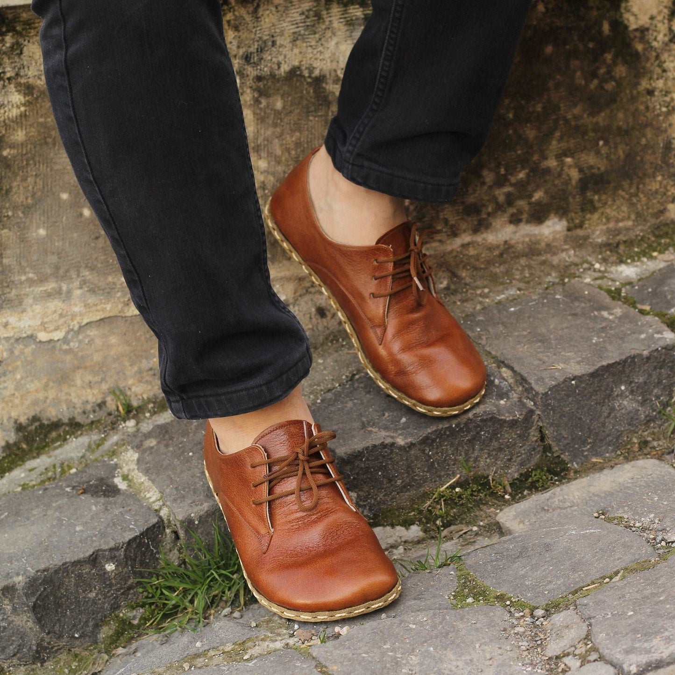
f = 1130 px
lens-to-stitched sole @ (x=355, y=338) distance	0.97 meters
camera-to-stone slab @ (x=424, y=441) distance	0.94 meters
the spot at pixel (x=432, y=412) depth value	0.93 meters
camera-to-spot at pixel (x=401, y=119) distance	0.87 meters
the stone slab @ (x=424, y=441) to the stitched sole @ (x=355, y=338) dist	0.11 meters
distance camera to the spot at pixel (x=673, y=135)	1.12 meters
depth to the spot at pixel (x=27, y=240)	0.99 meters
